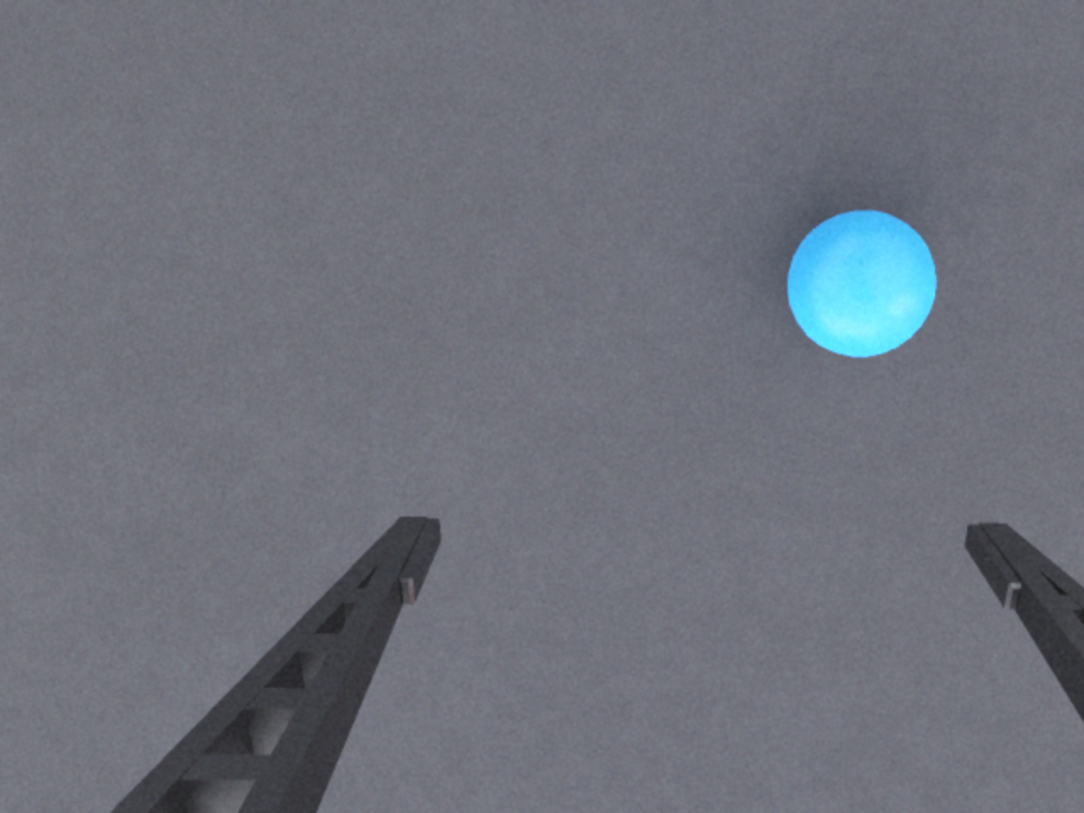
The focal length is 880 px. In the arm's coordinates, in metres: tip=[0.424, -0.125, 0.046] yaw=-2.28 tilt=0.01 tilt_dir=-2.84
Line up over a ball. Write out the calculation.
Ball: at (861, 283)
Spot straight below the gripper: (674, 308)
Offset right in the picture ≈ 0.045 m
Offset up in the picture ≈ 0.018 m
Picture right, in the arm's axes = (cos(yaw), sin(yaw)) = (cos(-2.28), sin(-2.28)) = (-0.651, -0.759)
Picture up, in the arm's axes = (-sin(yaw), cos(yaw)) = (0.759, -0.651)
Move = offset right * picture right + offset up * picture up = 0.045 * (-0.651, -0.759) + 0.018 * (0.759, -0.651) = (-0.016, -0.046) m
New position = tip + move = (0.424, -0.125) + (-0.016, -0.046) = (0.408, -0.171) m
Distance to move = sqrt((-0.016)^2 + (-0.046)^2) = 0.049 m
Lined up to begin with (within 0.02 m)? 0.049 >= 0.02, so no
